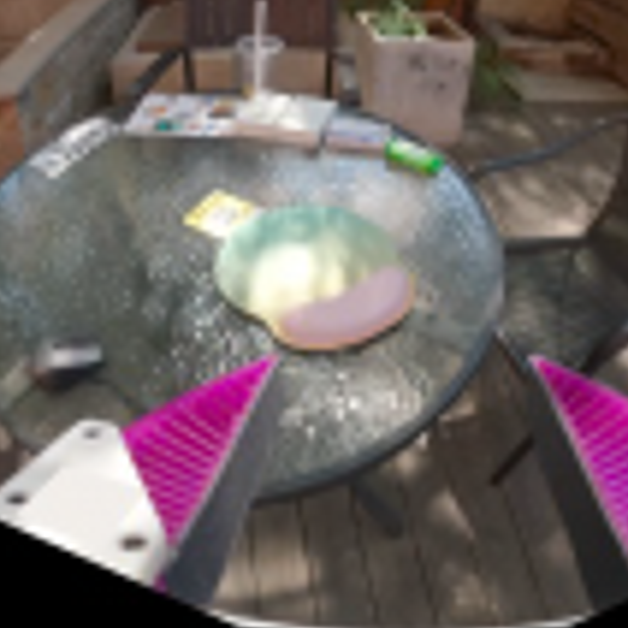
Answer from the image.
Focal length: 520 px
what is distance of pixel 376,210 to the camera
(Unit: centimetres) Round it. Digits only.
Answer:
72
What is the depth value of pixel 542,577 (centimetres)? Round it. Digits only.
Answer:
99
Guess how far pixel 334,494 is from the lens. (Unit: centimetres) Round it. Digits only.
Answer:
117
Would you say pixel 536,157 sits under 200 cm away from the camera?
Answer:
Yes
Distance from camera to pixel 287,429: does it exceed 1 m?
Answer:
No
